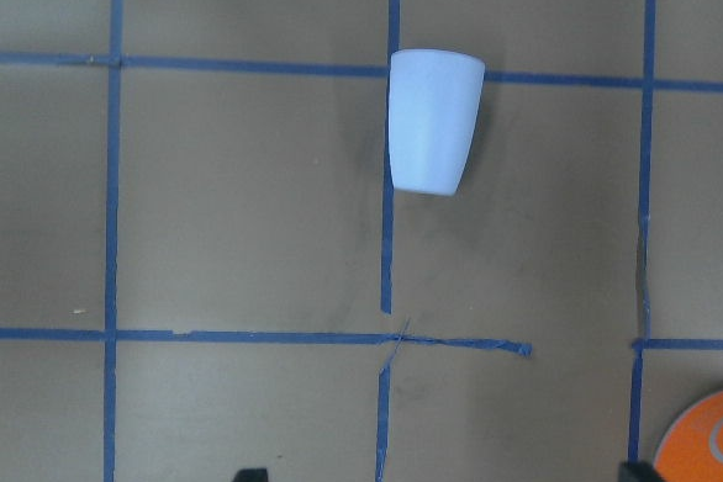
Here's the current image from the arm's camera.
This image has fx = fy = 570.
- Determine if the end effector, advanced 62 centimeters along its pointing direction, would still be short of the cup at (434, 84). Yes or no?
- no
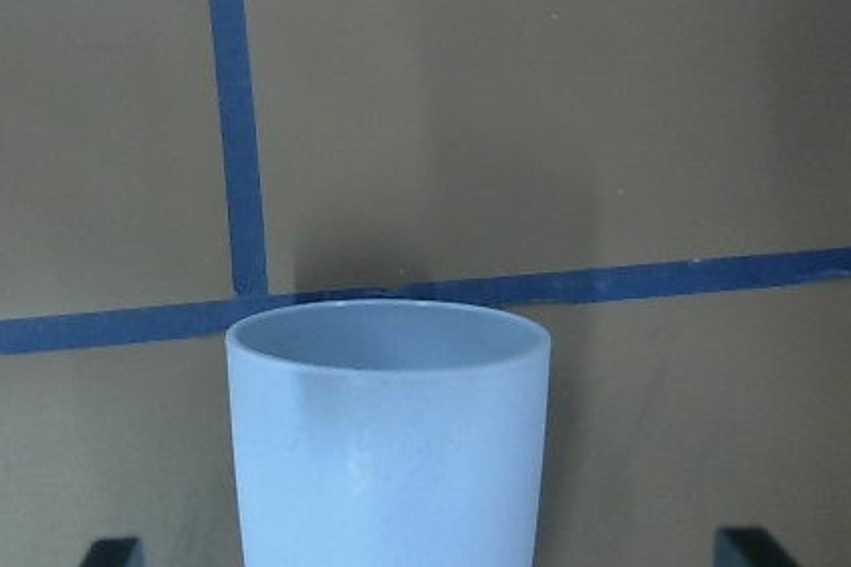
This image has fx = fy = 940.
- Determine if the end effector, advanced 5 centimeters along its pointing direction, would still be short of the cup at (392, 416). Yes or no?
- no
